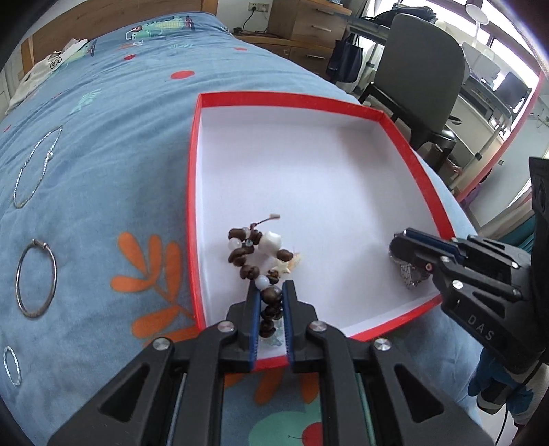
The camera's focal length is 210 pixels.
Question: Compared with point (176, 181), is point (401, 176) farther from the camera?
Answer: Yes.

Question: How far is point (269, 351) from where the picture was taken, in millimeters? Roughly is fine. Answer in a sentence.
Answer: Its depth is about 106 mm.

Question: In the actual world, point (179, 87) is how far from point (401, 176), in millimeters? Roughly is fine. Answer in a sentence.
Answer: They're about 316 mm apart.

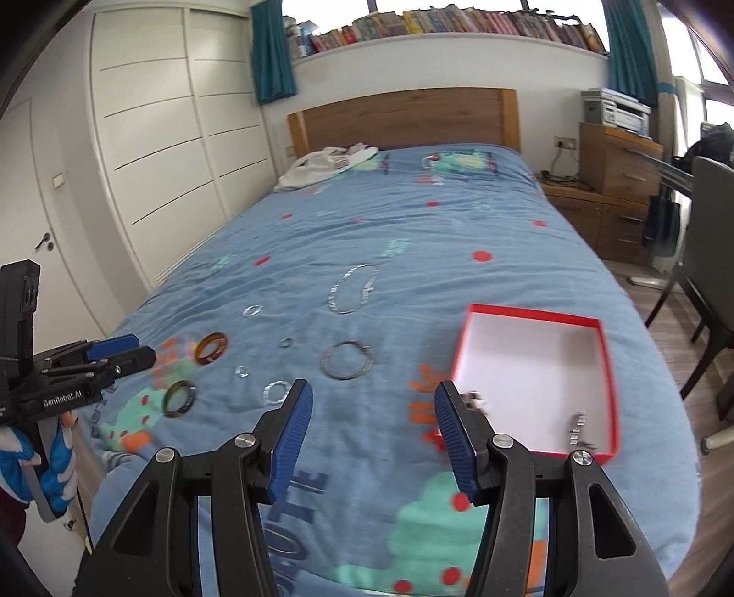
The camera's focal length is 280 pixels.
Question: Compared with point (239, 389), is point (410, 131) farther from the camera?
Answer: Yes.

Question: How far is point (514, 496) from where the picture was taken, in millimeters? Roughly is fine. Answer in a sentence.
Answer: Its depth is about 54 mm.

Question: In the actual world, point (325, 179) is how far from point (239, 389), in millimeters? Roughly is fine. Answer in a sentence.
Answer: They're about 1315 mm apart.

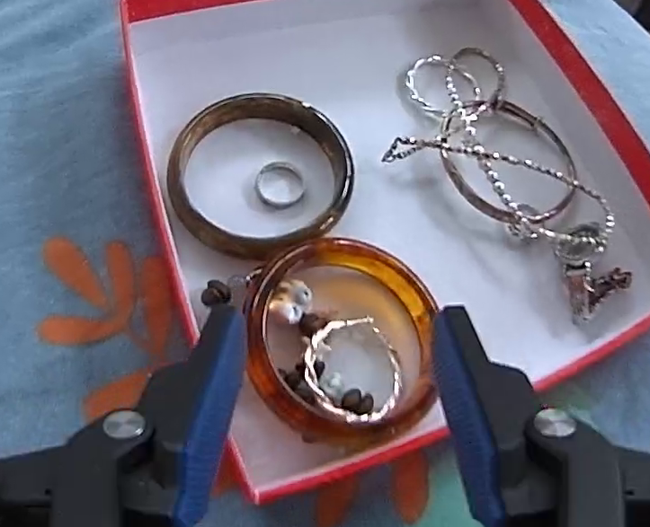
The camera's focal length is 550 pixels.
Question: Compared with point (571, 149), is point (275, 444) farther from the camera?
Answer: No.

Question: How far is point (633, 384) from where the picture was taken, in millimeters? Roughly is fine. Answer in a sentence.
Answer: Its depth is about 198 mm.

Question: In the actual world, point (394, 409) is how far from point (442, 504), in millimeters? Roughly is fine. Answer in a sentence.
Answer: They're about 38 mm apart.

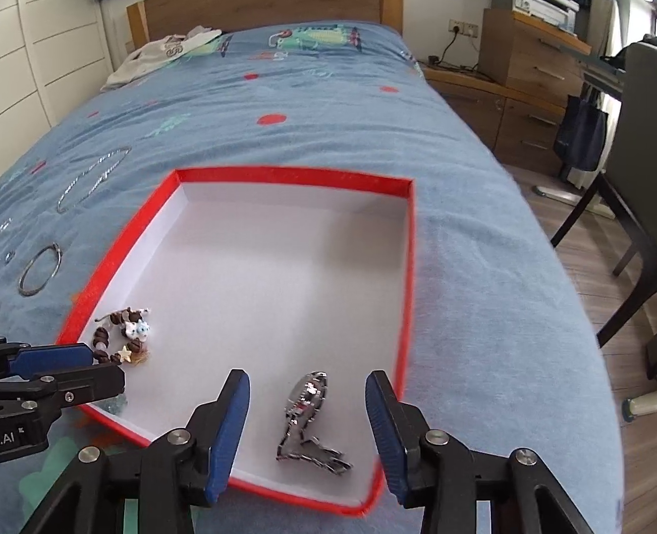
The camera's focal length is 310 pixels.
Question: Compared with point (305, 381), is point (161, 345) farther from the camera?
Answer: Yes.

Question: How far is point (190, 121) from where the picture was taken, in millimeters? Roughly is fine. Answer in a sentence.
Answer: Its depth is about 459 mm.

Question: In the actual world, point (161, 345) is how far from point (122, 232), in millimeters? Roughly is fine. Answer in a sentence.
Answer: They're about 94 mm apart.

